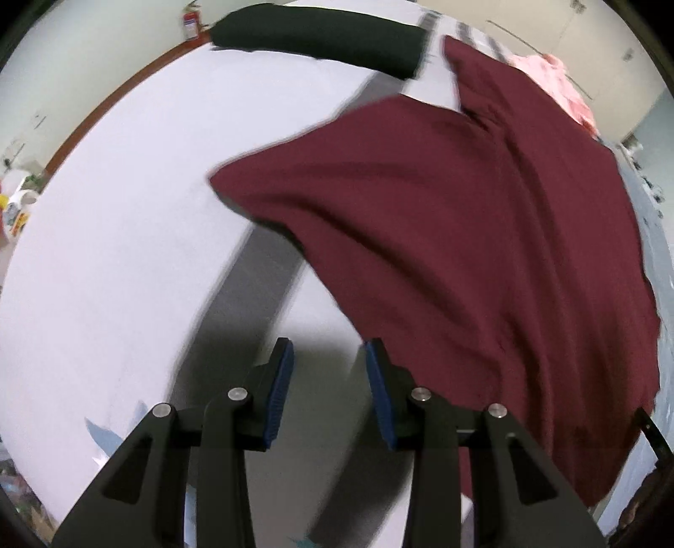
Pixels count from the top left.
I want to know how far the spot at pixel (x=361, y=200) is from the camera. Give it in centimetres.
14.6 centimetres.
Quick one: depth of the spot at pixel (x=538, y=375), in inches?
4.9 inches.
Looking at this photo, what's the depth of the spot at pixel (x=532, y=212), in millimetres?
162 millimetres.
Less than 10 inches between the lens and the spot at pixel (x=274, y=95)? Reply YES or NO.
YES.
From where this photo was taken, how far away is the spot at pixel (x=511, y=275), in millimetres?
144 millimetres.
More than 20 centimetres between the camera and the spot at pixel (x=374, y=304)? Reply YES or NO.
NO.
